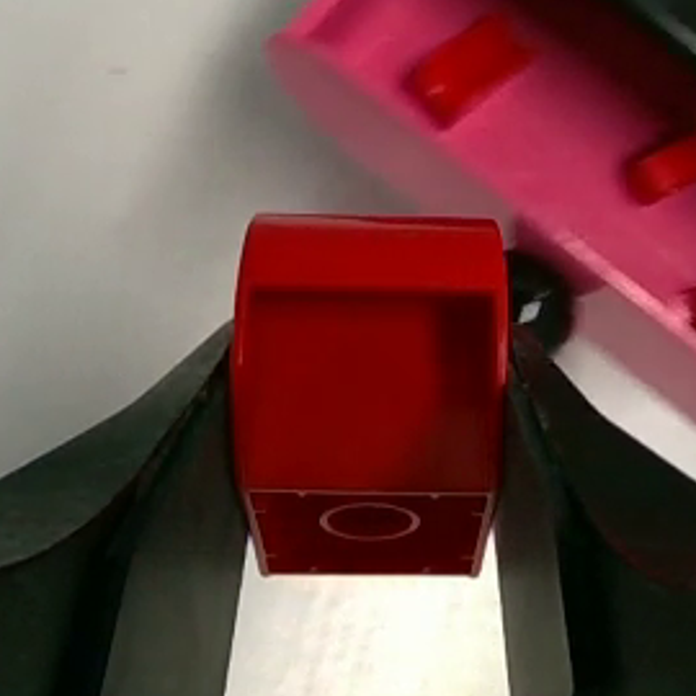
Input: Q: distance between the red lego at [369, 421] and the open pink drawer at [369, 117]?
(1) 259 mm
(2) 138 mm
Output: (2) 138 mm
Input: Give your best guess for how wide the red lego at [369, 421] is.
(1) 49 mm
(2) 75 mm
(3) 33 mm
(4) 22 mm
Output: (3) 33 mm
Input: how far away is the red lego at [369, 421] from the camera in this shot
(1) 118 mm
(2) 188 mm
Output: (1) 118 mm
